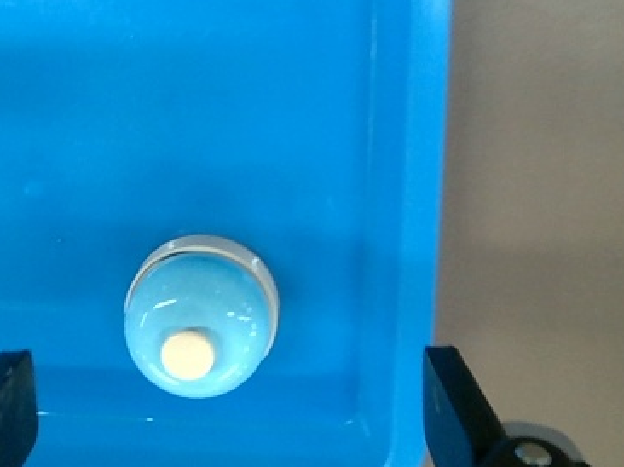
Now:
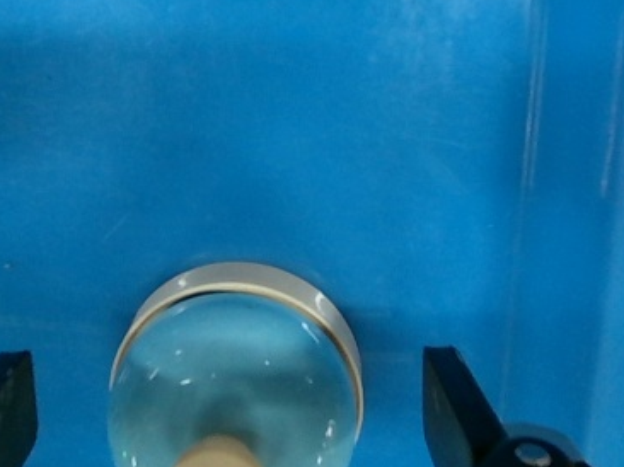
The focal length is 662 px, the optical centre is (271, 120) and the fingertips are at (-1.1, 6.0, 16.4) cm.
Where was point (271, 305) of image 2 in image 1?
[223, 260]
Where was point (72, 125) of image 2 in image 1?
[101, 123]
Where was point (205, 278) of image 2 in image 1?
[184, 244]
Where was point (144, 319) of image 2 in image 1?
[147, 268]
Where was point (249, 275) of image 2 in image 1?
[211, 242]
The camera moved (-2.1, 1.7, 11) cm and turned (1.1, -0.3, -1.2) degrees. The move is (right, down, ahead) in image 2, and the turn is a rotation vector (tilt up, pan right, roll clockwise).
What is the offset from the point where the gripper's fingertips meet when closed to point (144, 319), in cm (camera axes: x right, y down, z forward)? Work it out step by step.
Match in image 1: (147, 268)
Lens distortion: small
With the camera's turn undone = (147, 268) rotated by (-1.1, 0.3, 1.2) degrees = (147, 279)
Parallax in y = 279 - 319 = -40 px
Pixels from centre = 279 - 120 = 159 px
Depth = (focal length * move down - pixels from centre * move ahead) / parallax = (662 * 1.7 - 159 * 11) / (-40) = (1125.4 - 1749) / (-40) = -623.6 / (-40) = 15.6 cm
Right of the camera = (x - centre x) * depth / focal length = (144 - 271) * 15.6 / 662 = -3.0 cm
Down from the camera = (y - centre y) * depth / focal length = (319 - 120) * 15.6 / 662 = 4.7 cm
From the fingertips = (right, down, depth) - fingertips = (-3.0, 4.7, 15.6) - (-1.1, 6.0, 16.4) = (-1.9, -1.3, -0.8) cm
Would the fingertips close on that exact spot? maybe
